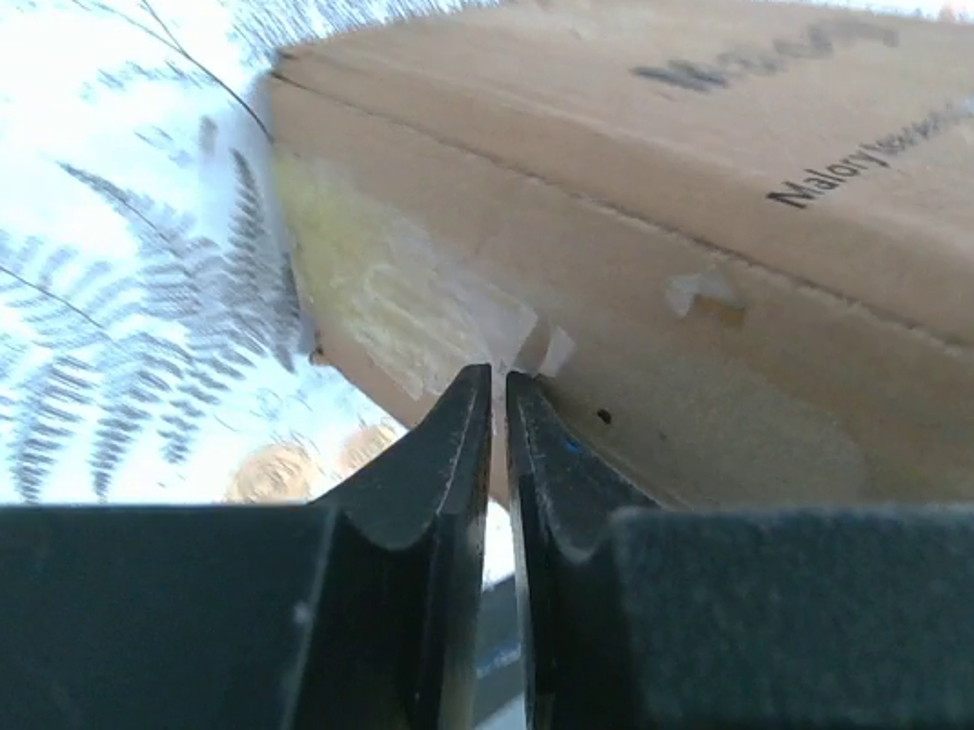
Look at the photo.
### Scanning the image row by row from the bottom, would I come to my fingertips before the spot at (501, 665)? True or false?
false

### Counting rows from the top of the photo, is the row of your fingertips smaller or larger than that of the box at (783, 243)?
larger

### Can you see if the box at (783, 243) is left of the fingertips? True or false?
false

